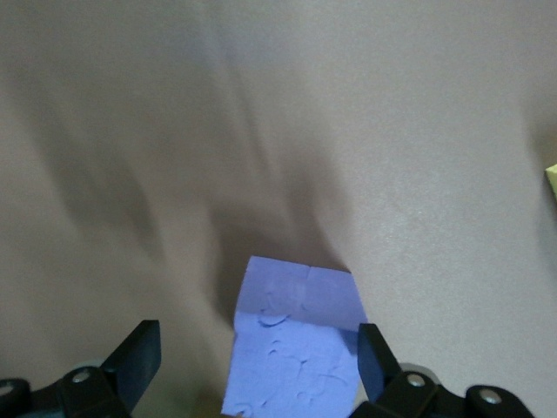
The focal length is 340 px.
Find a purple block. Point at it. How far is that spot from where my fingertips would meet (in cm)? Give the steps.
Where the fingertips would meet: at (260, 340), depth ≈ 16.4 cm
Purple block: at (300, 313), depth ≈ 15.4 cm
Forward = object depth − fingertip depth = 15.4 − 16.4 = -1.0 cm
Right of the fingertips ≈ 1.9 cm
Down from the fingertips ≈ -1.6 cm
Straight-line distance = √(forward² + right² + down²) = √((-1.0)² + 1.9² + (-1.6)²) = 2.7 cm
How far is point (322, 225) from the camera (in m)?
0.194
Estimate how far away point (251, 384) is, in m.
0.157
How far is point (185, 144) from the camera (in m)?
0.185
